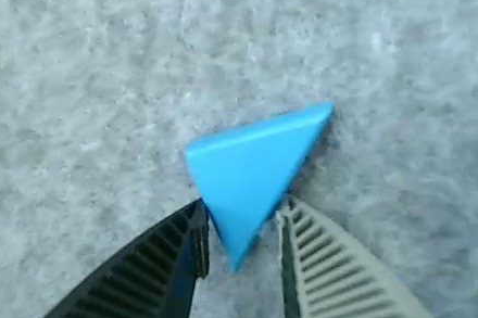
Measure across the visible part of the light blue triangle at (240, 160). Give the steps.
Physical span ≈ 2.2 cm
Endpoints: (204, 138), (286, 189)
Span in the image = sqrt((286 - 204)^2 + (189 - 138)^2) = 97 px
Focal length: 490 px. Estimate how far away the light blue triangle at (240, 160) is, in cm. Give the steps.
Depth = focal length * physical span / span in the image = 490 * 2.2 / 97 = 11.1 cm
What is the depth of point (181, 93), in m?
0.11
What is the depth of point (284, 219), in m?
0.11
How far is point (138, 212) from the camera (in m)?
0.12
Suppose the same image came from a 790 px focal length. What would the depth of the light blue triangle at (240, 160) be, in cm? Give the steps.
Depth = focal length * physical span / span in the image = 790 * 2.2 / 97 = 17.9 cm
